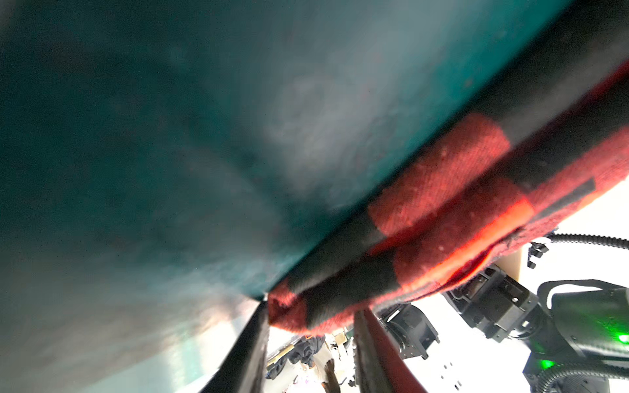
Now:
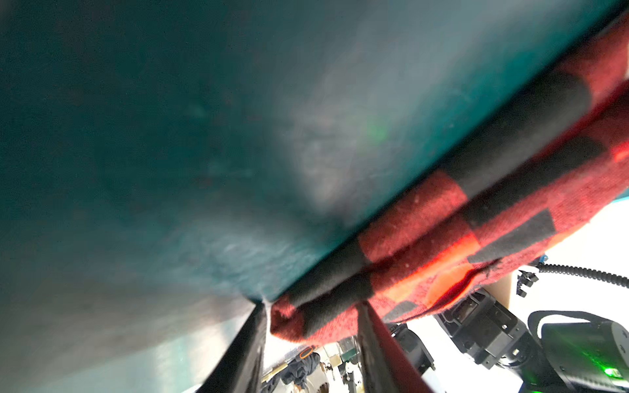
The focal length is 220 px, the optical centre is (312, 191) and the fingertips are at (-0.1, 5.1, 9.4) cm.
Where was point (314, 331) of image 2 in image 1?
[319, 322]
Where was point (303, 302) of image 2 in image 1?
[305, 288]
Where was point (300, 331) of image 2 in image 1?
[302, 322]
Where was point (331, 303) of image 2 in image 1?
[338, 288]
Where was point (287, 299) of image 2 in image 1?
[286, 285]
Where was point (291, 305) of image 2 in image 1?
[290, 292]
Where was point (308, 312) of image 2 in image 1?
[311, 300]
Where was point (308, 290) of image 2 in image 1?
[310, 274]
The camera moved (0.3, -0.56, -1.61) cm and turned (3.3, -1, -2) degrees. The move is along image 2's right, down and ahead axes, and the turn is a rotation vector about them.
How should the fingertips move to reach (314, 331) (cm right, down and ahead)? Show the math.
Match in image 1: (319, 322)
Lens distortion: small, but non-square pixels can throw off triangulation
Estimated depth ~ 9.8 cm
Right of the camera ~ 0.1 cm
Down from the camera ~ 5.9 cm
Offset = (right, down, depth) - fingertips = (0.1, 5.9, 9.8) - (-0.1, 5.1, 9.4) = (0.2, 0.8, 0.4) cm
Would closing now pinch that exact spot? yes
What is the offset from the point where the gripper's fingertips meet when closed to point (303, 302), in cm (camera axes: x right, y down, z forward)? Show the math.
Match in image 1: (305, 288)
Lens distortion: small
With the camera's turn undone = (305, 288) rotated by (-3.3, 1, 2) degrees = (305, 303)
Shift in x = 305 - 303 = 2 px, too small to triangulate
Estimated depth ~ 9.7 cm
Right of the camera ~ -0.4 cm
Down from the camera ~ 4.6 cm
Offset = (right, down, depth) - fingertips = (-0.4, 4.6, 9.7) - (-0.1, 5.1, 9.4) = (-0.3, -0.5, 0.3) cm
Would closing now pinch that exact spot? yes
